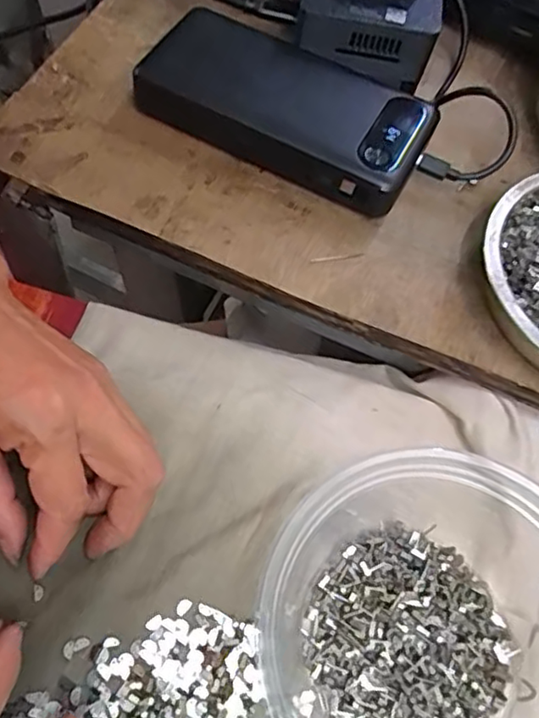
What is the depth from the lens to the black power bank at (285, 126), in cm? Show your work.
Edge pixels: (149, 50), (414, 168)
Actual size across the view ≈ 16.0 cm
Size in the image = √((414 - 149)² + (168 - 50)²) = 290 px
Focal length ≈ 630 px
Distance from the camera = focal length × actual size / size in the image = 630 × 16.0 / 290 = 34.8 cm
